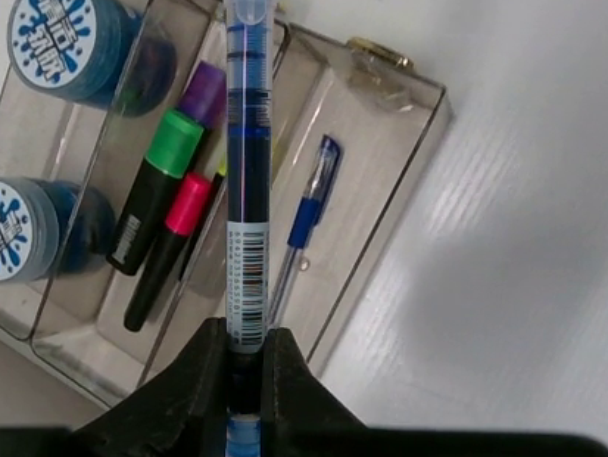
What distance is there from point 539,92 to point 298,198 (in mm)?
138

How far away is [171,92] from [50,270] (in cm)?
13.2

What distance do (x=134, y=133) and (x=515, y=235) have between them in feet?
0.733

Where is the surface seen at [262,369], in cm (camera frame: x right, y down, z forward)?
(-0.9, 3.0, 12.2)

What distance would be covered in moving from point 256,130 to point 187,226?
0.228 meters

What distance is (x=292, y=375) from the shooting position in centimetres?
10.5

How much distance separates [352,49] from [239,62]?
0.161 meters

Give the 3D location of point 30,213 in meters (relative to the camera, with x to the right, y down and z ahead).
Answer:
(-0.154, -0.009, 0.317)

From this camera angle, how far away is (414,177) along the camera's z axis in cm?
32.2

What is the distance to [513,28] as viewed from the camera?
30.7cm

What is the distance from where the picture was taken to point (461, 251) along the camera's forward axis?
31.5 centimetres

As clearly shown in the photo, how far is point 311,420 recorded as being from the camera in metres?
0.083

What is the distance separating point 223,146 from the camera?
35.5cm

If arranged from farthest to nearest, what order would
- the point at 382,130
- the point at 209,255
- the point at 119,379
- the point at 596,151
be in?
the point at 119,379
the point at 209,255
the point at 382,130
the point at 596,151

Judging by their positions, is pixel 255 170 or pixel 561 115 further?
pixel 561 115

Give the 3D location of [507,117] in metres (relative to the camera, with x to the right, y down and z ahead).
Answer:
(0.104, -0.057, 0.308)

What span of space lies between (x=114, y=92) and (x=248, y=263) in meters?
0.244

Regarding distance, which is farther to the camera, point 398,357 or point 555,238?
point 398,357

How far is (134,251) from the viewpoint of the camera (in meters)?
0.350

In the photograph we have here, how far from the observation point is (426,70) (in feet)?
1.052

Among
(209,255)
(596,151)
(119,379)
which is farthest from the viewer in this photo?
(119,379)

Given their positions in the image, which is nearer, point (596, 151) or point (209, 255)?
point (596, 151)

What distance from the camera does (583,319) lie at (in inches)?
11.71
